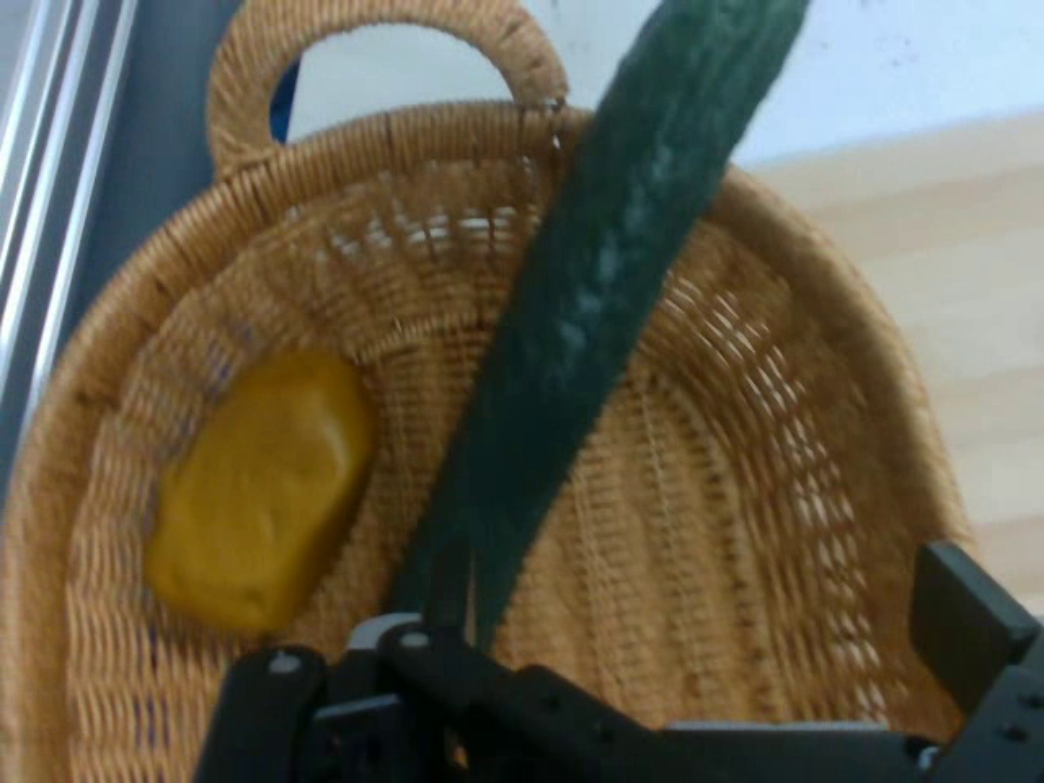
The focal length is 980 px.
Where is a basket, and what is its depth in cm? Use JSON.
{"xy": [720, 570], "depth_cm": 32.3}
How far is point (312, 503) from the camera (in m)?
0.31
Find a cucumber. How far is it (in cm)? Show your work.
Position in the image: (697, 72)
Edges: (524, 266), (642, 326)
Apparent span = sqrt((642 - 524)^2 + (326 - 266)^2) = 132 px
Physical span ≈ 3.6 cm
Depth = focal length * physical span / apparent span = 980 * 3.6 / 132 = 26.7 cm
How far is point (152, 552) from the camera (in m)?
0.31
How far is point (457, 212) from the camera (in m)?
0.33
